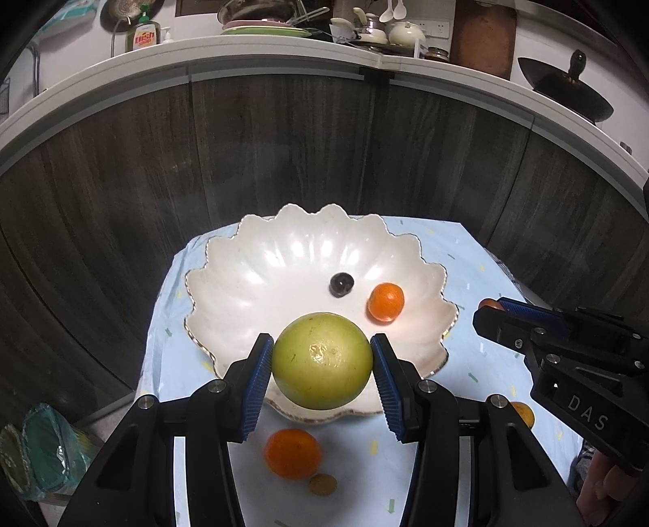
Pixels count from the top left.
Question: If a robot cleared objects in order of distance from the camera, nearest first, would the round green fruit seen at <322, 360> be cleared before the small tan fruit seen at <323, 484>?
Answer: yes

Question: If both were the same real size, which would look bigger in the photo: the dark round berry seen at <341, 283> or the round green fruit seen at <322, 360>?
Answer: the round green fruit

